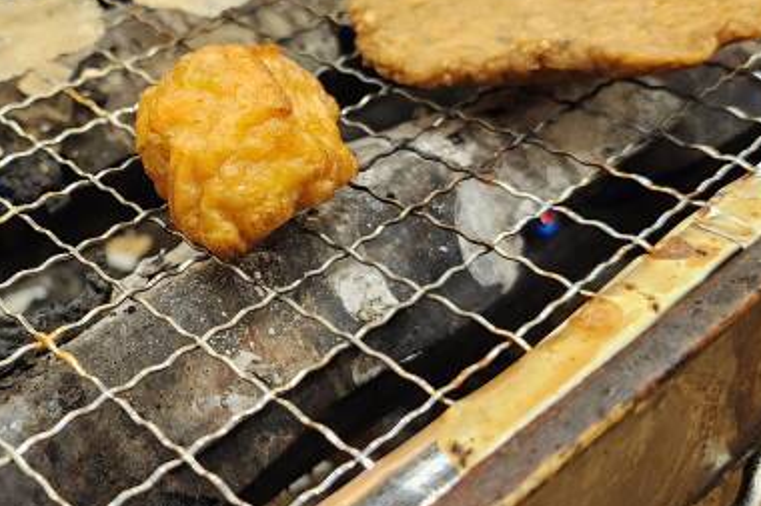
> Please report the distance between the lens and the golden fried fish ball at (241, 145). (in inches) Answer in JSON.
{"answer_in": 12}
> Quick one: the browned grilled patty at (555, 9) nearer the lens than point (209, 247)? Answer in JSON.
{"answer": false}
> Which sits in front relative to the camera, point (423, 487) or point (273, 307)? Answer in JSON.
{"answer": "point (423, 487)"}
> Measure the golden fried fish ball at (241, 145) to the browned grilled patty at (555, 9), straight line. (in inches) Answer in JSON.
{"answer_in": 4}
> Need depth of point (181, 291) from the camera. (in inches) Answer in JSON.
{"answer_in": 12}
